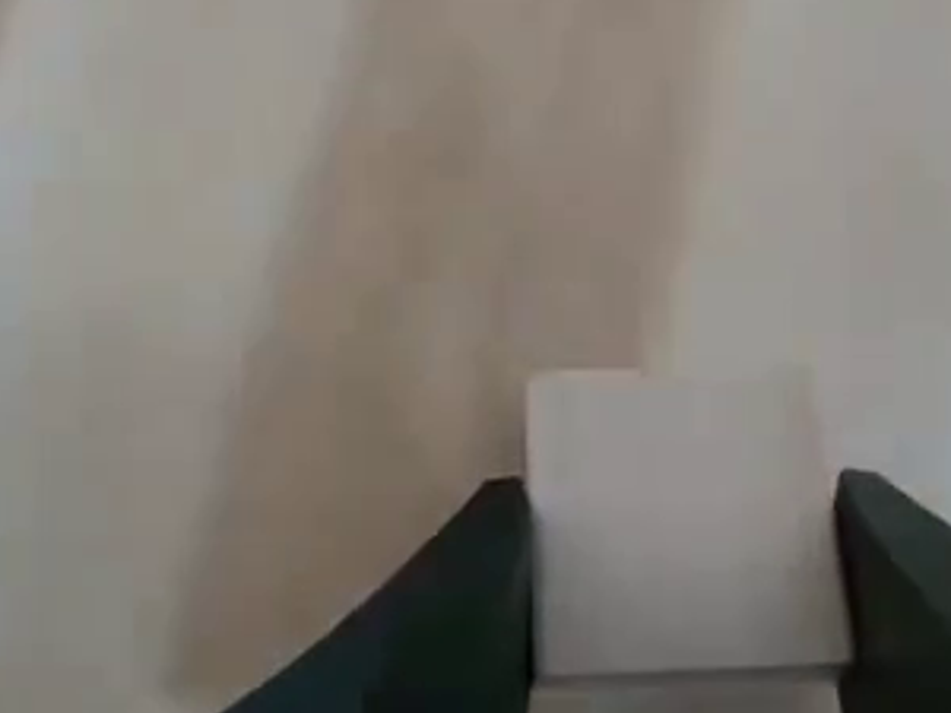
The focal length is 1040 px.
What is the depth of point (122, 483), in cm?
11.2
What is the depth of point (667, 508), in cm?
9.7
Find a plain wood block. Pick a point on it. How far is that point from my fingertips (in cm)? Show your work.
Where the fingertips would meet: pixel (661, 531), depth ≈ 10.9 cm
Plain wood block: pixel (689, 584), depth ≈ 9.2 cm
Forward = object depth − fingertip depth = 9.2 − 10.9 = -1.7 cm
Right of the fingertips ≈ 0.1 cm
Down from the fingertips ≈ 0.2 cm
Total distance = √(forward² + right² + down²) = √((-1.7)² + 0.1² + 0.2²) = 1.7 cm
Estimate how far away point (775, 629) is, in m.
0.090
